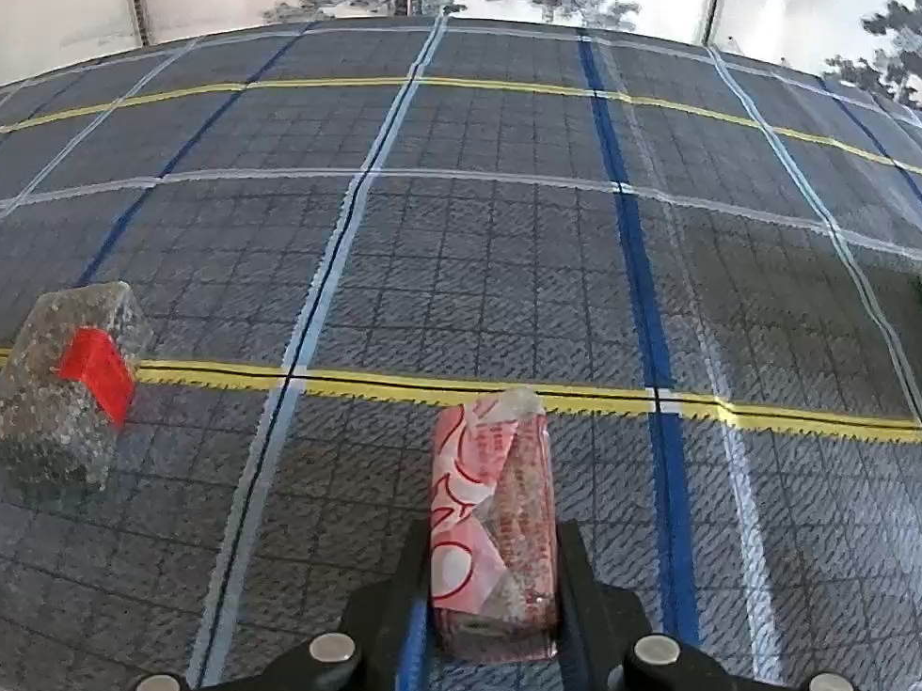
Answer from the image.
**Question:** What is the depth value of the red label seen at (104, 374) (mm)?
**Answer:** 134 millimetres

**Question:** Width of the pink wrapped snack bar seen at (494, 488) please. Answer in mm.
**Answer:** 23 millimetres

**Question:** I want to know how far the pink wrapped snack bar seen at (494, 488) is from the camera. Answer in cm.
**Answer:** 11 centimetres

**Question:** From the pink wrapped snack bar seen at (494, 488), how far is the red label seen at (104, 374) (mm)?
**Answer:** 113 millimetres

